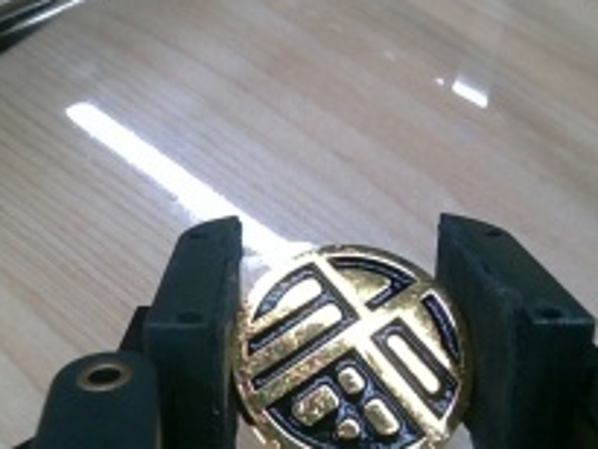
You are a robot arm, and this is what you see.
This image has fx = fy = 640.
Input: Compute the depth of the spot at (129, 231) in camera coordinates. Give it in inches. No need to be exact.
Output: about 7in
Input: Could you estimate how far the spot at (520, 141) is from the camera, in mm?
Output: about 187mm
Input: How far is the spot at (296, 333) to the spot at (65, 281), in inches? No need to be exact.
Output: about 4in
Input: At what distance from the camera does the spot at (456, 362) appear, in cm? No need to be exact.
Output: about 8cm
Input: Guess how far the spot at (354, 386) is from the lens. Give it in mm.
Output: about 83mm
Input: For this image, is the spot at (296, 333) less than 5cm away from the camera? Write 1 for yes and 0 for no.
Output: 0
